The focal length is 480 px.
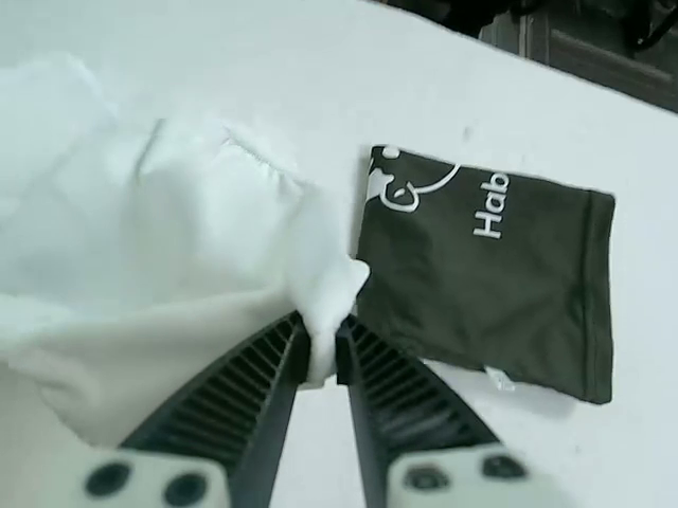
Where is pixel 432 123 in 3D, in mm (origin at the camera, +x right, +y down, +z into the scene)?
(63, -101, 366)

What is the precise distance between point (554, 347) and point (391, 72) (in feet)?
0.772

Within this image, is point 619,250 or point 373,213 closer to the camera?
point 373,213

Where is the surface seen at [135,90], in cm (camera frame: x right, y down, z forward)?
(-14.3, -10.9, 31.8)

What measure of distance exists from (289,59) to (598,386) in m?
0.307

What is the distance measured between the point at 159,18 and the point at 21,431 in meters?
0.281

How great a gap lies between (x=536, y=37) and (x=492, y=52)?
1240 millimetres

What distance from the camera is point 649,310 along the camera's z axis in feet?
1.162

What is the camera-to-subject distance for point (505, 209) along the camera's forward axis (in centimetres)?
33.2

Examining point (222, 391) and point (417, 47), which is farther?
point (417, 47)

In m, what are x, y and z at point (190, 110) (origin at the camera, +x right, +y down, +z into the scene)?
(-0.108, -0.097, 0.322)

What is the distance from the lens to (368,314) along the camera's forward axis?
27.8 centimetres

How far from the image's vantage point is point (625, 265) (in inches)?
14.32

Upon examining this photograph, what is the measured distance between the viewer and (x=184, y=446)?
8.3 centimetres

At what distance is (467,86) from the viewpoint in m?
0.389

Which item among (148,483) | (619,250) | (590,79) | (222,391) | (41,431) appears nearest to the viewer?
(148,483)

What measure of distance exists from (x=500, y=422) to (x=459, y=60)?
28.3cm

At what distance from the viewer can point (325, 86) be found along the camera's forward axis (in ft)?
1.168

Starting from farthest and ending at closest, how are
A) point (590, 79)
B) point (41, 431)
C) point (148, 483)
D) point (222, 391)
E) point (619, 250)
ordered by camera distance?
point (590, 79) > point (619, 250) > point (41, 431) > point (222, 391) > point (148, 483)

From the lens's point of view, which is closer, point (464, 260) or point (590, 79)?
point (464, 260)

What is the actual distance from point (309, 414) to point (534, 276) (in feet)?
0.558

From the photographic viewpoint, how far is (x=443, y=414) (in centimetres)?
9.1

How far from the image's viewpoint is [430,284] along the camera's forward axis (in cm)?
28.3
